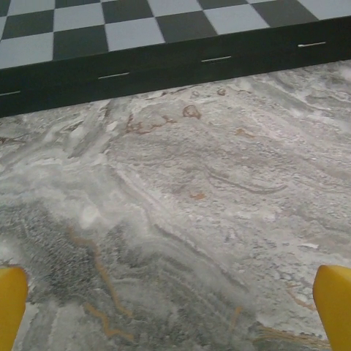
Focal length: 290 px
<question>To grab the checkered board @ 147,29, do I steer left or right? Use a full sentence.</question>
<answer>To center on the checkered board @ 147,29, the arm must translate left.</answer>
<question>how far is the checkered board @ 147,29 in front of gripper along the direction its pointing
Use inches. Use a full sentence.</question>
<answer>In the gripper's forward direction, the gap from the tips to the checkered board @ 147,29 measures 6.8 in.</answer>
